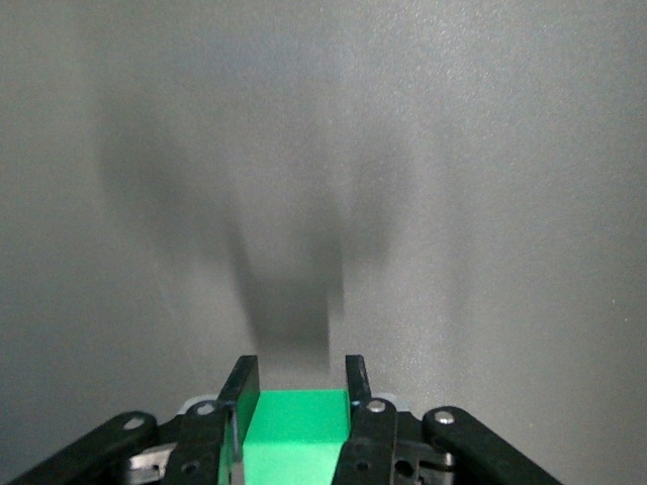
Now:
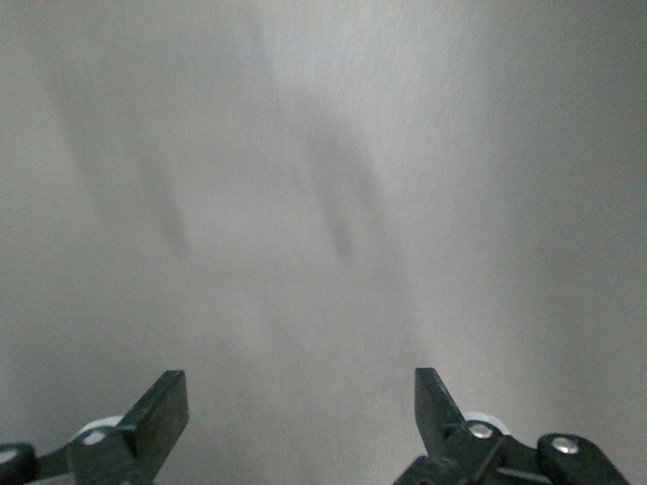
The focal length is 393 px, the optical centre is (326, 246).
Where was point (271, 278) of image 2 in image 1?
[311, 184]
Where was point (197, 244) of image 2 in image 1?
[227, 119]
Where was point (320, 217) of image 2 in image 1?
[392, 119]
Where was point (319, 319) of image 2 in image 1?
[358, 249]
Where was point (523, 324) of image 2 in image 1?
[601, 309]
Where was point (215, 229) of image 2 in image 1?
[255, 105]
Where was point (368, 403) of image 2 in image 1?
[390, 364]
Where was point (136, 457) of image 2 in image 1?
on the gripper
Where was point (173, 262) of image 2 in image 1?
[191, 136]
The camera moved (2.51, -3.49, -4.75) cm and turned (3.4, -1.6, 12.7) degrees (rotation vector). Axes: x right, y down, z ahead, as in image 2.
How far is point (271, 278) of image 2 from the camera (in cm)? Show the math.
Same point in image 1: (311, 184)
Lens distortion: small
With the camera's turn undone = (311, 184) rotated by (-3.4, 1.6, -12.7) degrees = (311, 211)
Disparity in y = 211 - 278 = -67 px
Pixels from centre = 211 - 246 = -35 px
Depth = (focal length * move down - pixels from centre * move ahead) / disparity = (393 * (-3.49) - (-35) * (-4.75)) / (-67) = (-1371.57 - 166.25) / (-67) = -1537.82 / (-67) = 23.0 cm
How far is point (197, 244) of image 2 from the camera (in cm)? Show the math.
Same point in image 1: (227, 119)
Lens distortion: small
With the camera's turn undone = (227, 119) rotated by (-3.4, 1.6, -12.7) degrees = (218, 168)
Disparity in y = 168 - 244 = -76 px
Pixels from centre = 168 - 246 = -78 px
Depth = (focal length * move down - pixels from centre * move ahead) / disparity = (393 * (-3.49) - (-78) * (-4.75)) / (-76) = (-1371.57 - 370.5) / (-76) = -1742.07 / (-76) = 22.9 cm
